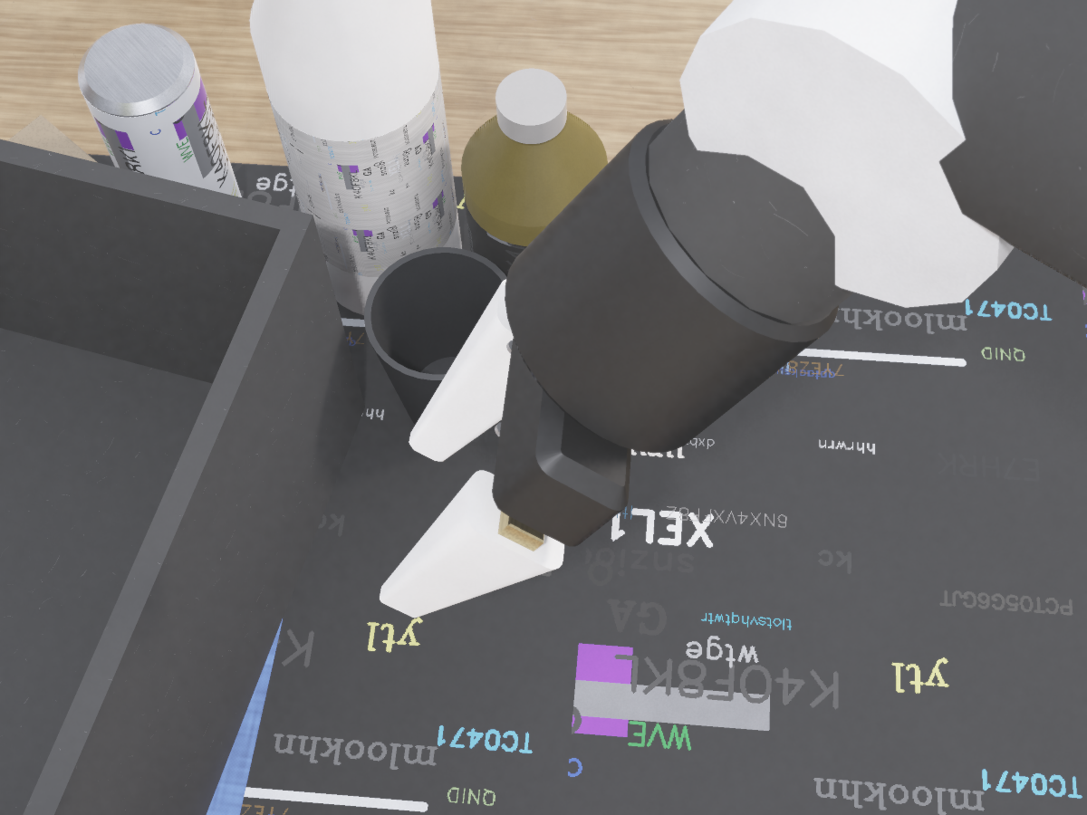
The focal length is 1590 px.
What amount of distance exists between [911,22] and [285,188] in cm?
56.8

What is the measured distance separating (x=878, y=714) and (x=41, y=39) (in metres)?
1.390

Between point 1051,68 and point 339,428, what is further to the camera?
point 339,428

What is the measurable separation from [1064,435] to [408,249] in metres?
0.330

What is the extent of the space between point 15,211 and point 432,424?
266mm

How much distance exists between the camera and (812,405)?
785 millimetres

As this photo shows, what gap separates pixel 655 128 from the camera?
16.44 inches

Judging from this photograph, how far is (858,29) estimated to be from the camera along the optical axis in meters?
0.324

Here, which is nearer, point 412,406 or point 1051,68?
point 1051,68

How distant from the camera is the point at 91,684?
552 mm

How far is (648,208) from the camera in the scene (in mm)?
396

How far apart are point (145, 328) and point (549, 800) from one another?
291mm

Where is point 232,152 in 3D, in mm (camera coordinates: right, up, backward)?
(-332, 272, -1700)

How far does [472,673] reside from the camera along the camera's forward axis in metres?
0.727

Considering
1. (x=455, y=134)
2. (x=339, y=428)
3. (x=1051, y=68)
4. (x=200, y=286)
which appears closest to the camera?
(x=1051, y=68)

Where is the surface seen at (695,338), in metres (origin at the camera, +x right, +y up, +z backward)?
(0.038, 0.017, -0.401)

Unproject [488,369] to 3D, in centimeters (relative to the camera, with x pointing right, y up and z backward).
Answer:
(-1.8, 1.2, -50.9)

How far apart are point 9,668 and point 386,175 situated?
11.19 inches

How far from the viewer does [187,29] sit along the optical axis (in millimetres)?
1778

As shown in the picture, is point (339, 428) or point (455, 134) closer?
point (339, 428)

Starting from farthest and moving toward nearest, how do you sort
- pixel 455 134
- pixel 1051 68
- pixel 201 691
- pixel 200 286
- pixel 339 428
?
pixel 455 134, pixel 339 428, pixel 200 286, pixel 201 691, pixel 1051 68

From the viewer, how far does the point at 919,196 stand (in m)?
0.344

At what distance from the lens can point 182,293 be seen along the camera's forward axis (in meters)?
0.714
